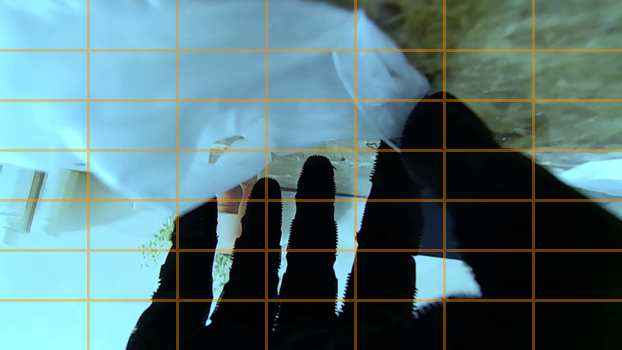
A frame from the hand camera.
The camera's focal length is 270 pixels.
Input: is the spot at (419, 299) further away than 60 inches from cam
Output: No.
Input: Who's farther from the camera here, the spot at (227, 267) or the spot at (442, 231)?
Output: The spot at (227, 267).
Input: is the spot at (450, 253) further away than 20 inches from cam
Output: No.
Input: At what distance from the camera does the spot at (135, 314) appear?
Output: Approx. 22.1 inches.
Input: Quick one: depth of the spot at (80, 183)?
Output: Approx. 23.7 inches.
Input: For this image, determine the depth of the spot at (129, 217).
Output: Approx. 23.2 inches.
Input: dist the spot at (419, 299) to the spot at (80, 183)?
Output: Approx. 32.5 inches.
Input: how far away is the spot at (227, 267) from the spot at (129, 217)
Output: Approx. 9.6 inches.
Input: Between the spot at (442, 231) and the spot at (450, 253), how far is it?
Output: Approx. 0.9 inches.
